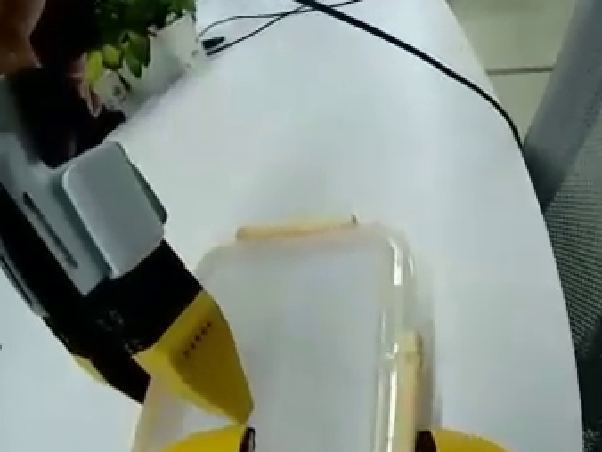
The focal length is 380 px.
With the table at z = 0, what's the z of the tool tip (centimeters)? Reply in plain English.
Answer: I'd estimate 7.2 cm.
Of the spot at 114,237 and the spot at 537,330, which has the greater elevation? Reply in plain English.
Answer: The spot at 114,237 is higher.
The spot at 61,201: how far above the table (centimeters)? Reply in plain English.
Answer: Its height is 16.9 cm.
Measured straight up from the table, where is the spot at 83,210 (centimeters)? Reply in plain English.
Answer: Its height is 16.5 cm.
